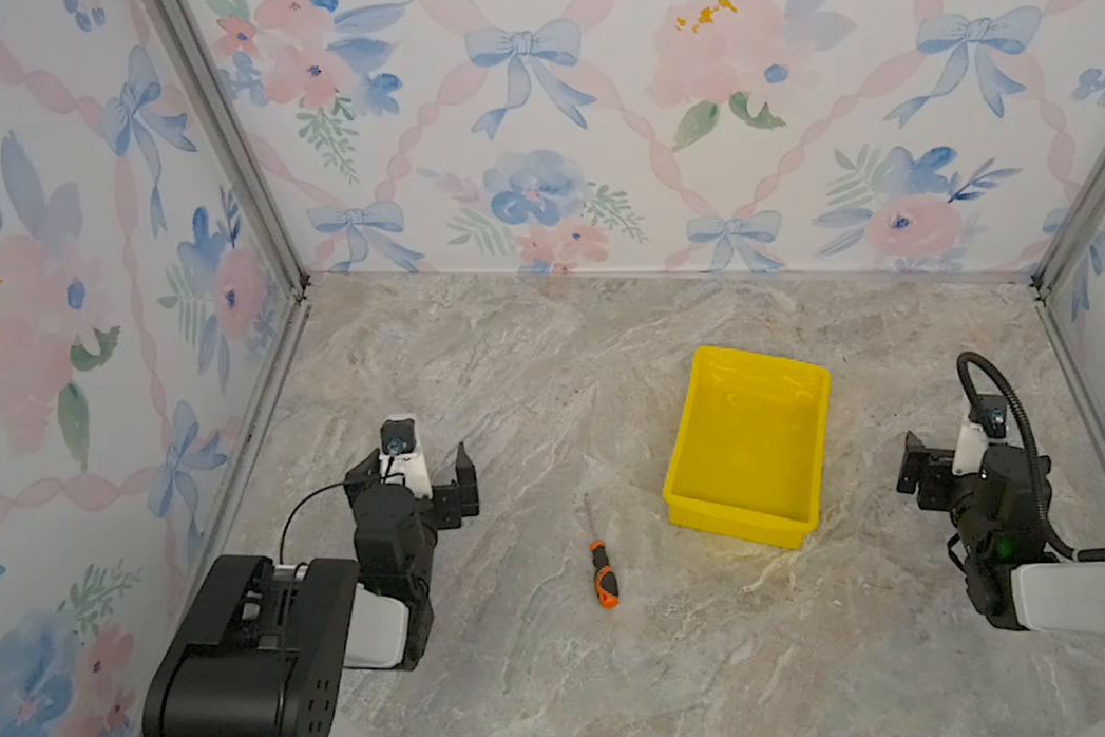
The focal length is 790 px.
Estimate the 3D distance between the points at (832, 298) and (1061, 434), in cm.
36.3
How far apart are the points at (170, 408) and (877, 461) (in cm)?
87.8
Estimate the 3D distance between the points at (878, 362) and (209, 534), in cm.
92.6
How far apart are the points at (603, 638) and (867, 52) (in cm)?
77.2
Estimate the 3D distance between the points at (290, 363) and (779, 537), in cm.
72.1
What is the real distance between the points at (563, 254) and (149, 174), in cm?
55.8
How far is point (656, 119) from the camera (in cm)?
105.3
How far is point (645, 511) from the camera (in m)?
0.981
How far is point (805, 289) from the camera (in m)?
1.209
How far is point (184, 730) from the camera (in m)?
0.450
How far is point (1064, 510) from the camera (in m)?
0.977
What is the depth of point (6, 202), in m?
0.672
